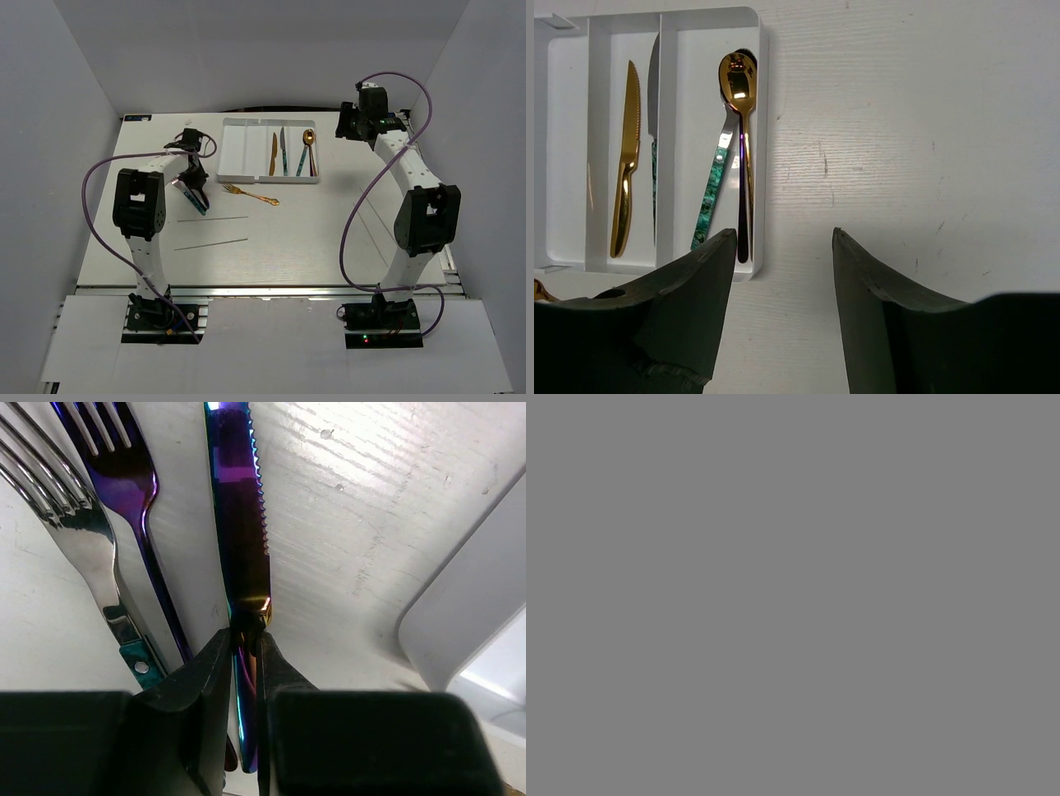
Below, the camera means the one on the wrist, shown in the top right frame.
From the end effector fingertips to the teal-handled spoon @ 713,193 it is 20 centimetres.
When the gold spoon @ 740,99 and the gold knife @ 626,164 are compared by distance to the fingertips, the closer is the gold spoon.
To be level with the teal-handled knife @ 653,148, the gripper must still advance 18 centimetres.
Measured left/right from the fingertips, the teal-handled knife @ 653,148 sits 15 centimetres to the left.
